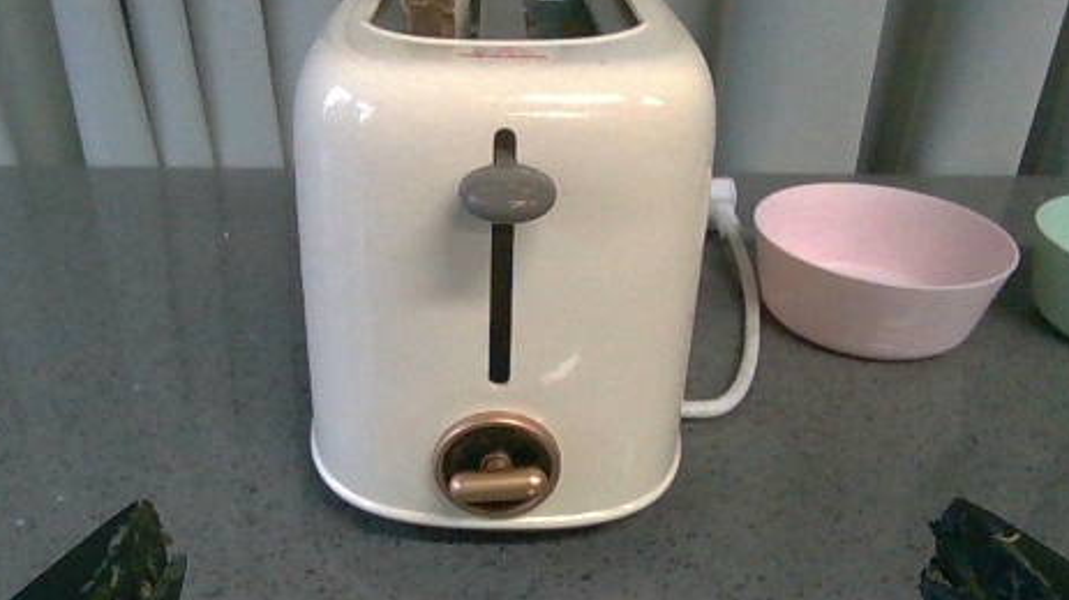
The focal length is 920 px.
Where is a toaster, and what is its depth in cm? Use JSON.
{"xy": [502, 181], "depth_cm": 22.1}
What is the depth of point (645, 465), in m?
0.297
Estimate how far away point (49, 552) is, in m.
0.310
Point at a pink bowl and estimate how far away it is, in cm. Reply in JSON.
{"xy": [850, 248], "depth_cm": 48.8}
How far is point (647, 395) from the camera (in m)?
0.282
